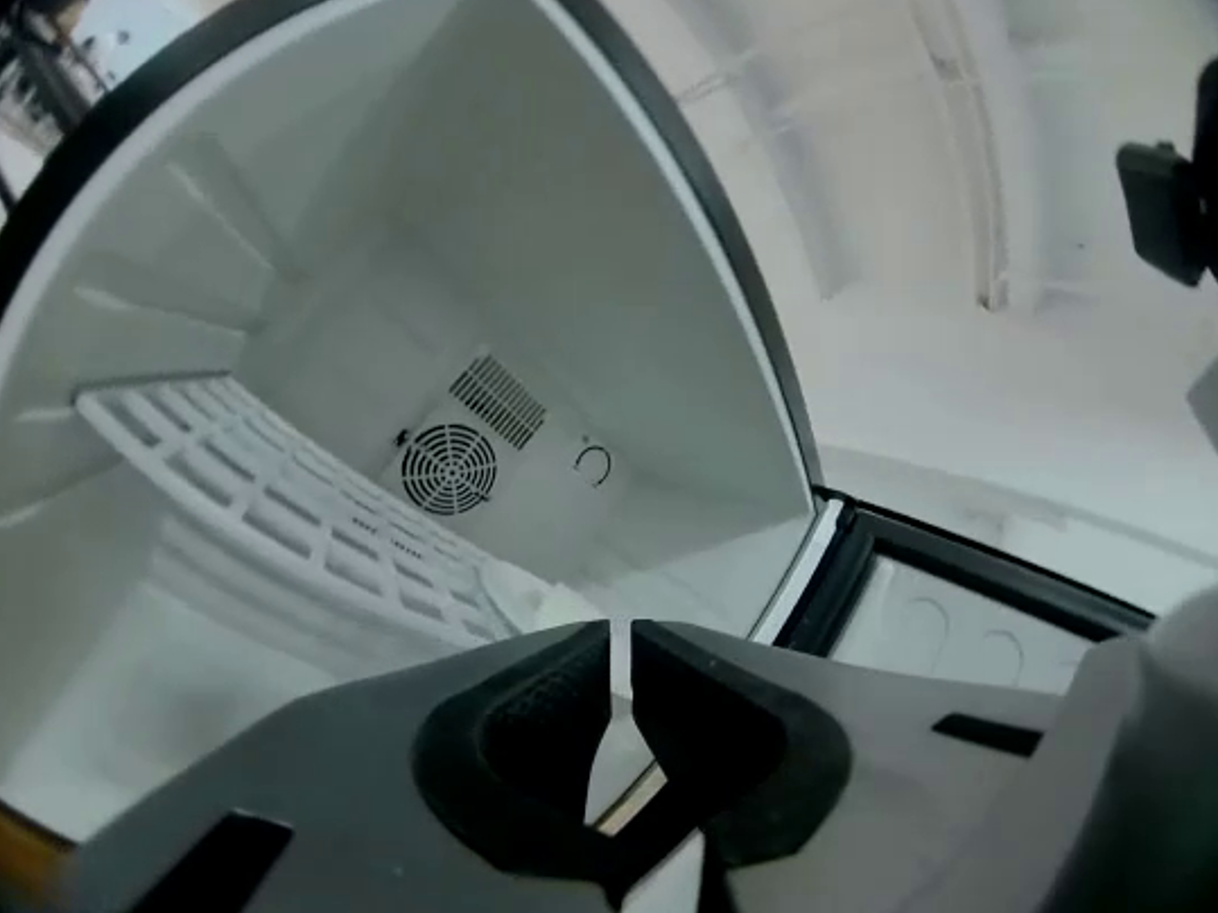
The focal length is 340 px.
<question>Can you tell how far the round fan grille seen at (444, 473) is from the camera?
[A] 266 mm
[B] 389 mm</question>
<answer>A</answer>
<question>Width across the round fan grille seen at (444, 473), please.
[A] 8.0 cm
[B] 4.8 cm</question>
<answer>A</answer>
